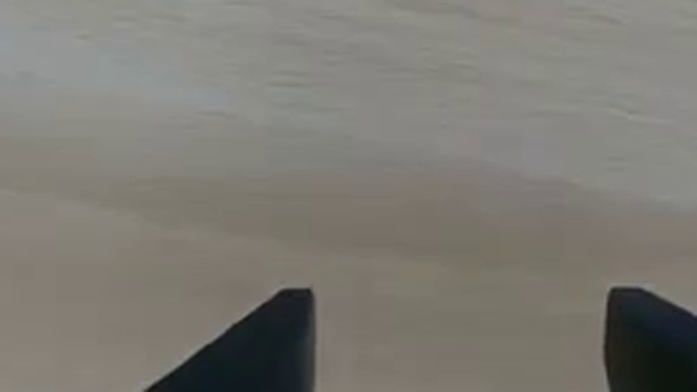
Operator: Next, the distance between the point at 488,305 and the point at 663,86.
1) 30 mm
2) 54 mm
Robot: 2) 54 mm
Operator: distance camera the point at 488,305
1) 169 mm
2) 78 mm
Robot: 1) 169 mm
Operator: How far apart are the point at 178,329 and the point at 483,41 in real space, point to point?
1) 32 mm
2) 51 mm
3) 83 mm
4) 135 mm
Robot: 3) 83 mm
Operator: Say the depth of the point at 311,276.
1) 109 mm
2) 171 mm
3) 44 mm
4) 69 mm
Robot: 2) 171 mm
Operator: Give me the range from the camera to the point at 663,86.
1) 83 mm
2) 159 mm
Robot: 2) 159 mm
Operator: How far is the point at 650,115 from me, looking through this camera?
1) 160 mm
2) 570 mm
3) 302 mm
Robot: 1) 160 mm
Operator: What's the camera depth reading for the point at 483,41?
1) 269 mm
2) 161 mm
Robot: 2) 161 mm
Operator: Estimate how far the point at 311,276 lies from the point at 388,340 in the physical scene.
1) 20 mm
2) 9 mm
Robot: 1) 20 mm
